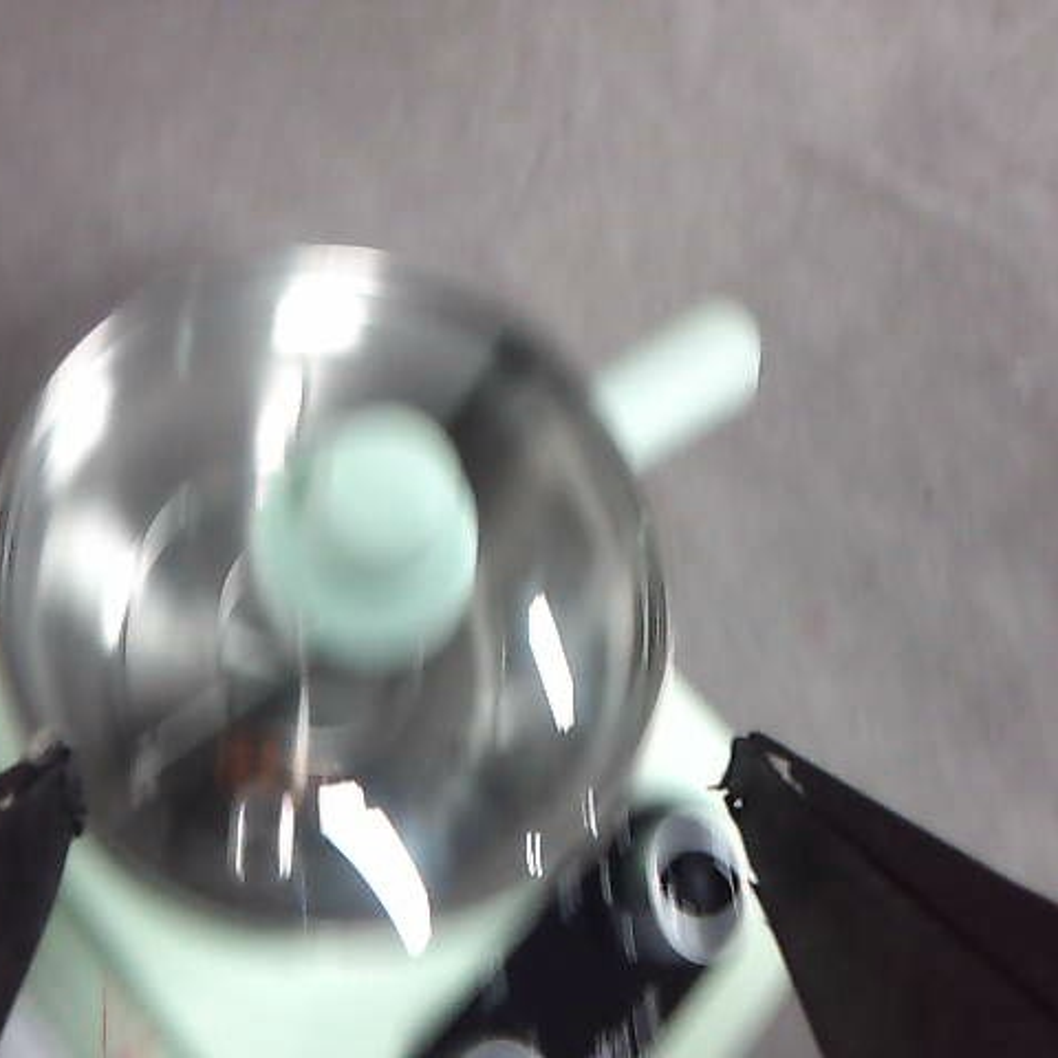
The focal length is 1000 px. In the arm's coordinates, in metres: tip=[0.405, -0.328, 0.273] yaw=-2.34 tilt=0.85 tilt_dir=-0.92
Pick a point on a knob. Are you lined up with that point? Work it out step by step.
Knob: pixel (366, 530)
Spot straight below the gripper: (337, 888)
Error right in the picture ≈ 0.000 m
Error up in the picture ≈ 0.060 m
Picture right, in the arm's axes = (cos(yaw), sin(yaw)) = (cos(-2.34), sin(-2.34)) = (-0.696, -0.718)
Picture up, in the arm's axes = (-sin(yaw), cos(yaw)) = (0.718, -0.696)
Move = error right * picture right + error up * picture up = 0.000 * (-0.696, -0.718) + 0.060 * (0.718, -0.696) = (0.043, -0.042) m
Target = tip + move = (0.405, -0.328) + (0.043, -0.042) = (0.448, -0.370) m
Length of the move = sqrt(0.043^2 + (-0.042)^2) = 0.060 m
Lined up (within 0.02 m)? 0.060 >= 0.02, so no
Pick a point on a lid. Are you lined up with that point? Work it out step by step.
Lid: pixel (331, 578)
Spot straight below the gripper: (337, 888)
Error right in the picture ≈ -0.005 m
Error up in the picture ≈ 0.056 m
Picture right, in the arm's axes = (cos(yaw), sin(yaw)) = (cos(-2.34), sin(-2.34)) = (-0.696, -0.718)
Picture up, in the arm's axes = (-sin(yaw), cos(yaw)) = (0.718, -0.696)
Move = error right * picture right + error up * picture up = -0.005 * (-0.696, -0.718) + 0.056 * (0.718, -0.696) = (0.044, -0.035) m
Target = tip + move = (0.405, -0.328) + (0.044, -0.035) = (0.449, -0.363) m
Length of the move = sqrt(0.044^2 + (-0.035)^2) = 0.056 m
Lined up (within 0.02 m)? 0.056 >= 0.02, so no
